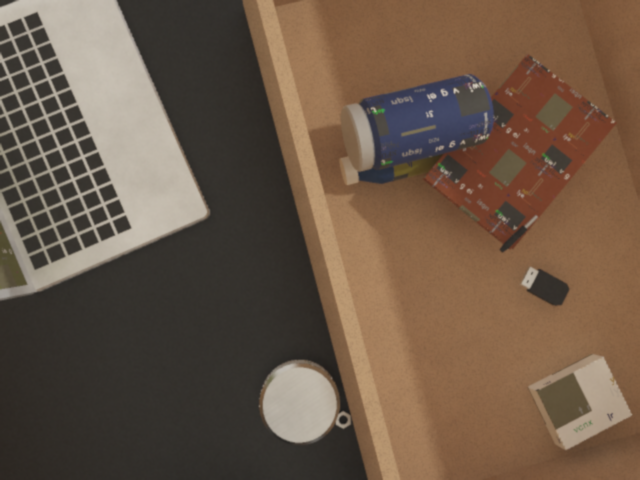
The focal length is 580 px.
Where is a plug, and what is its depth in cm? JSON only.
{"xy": [545, 286], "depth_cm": 65.3}
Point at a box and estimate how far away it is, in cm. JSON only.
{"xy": [579, 401], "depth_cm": 63.0}
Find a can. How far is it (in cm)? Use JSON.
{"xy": [299, 402], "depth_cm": 60.6}
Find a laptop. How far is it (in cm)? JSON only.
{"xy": [81, 146], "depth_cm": 63.4}
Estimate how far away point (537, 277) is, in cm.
65.3
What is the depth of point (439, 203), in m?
0.663
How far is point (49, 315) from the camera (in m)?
0.632
